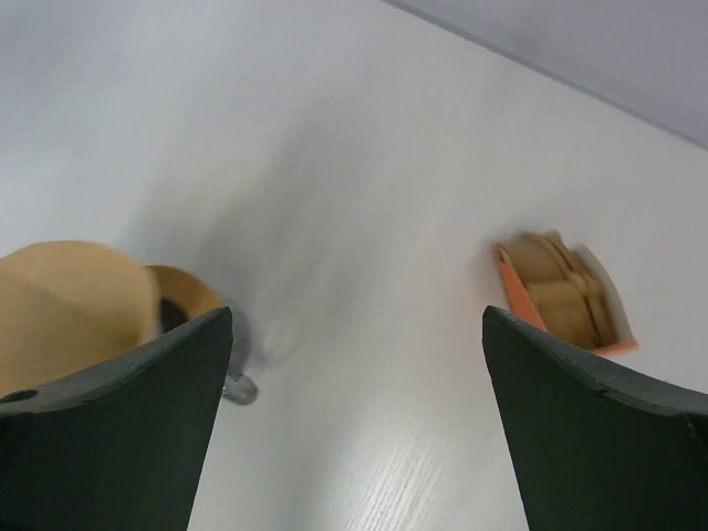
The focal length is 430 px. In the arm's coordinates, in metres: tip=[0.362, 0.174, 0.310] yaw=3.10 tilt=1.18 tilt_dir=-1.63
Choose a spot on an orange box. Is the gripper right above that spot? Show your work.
Orange box: pixel (522, 306)
Where the gripper would land: (352, 370)
Gap right in the image ≈ 0.152 m
Gap up in the image ≈ 0.051 m
Image right, in the arm's axes = (cos(yaw), sin(yaw)) = (cos(3.10), sin(3.10)) = (-0.999, 0.042)
Image up, in the arm's axes = (-sin(yaw), cos(yaw)) = (-0.042, -0.999)
Move = gap right × image right + gap up × image up = 0.152 × (-0.999, 0.042) + 0.051 × (-0.042, -0.999) = (-0.154, -0.045) m
Goal = tip + move = (0.362, 0.174) + (-0.154, -0.045) = (0.208, 0.129) m
Length of the move = √((-0.154)² + (-0.045)²) = 0.160 m
Lined up (within 0.02 m)? 0.160 ≥ 0.02, so no
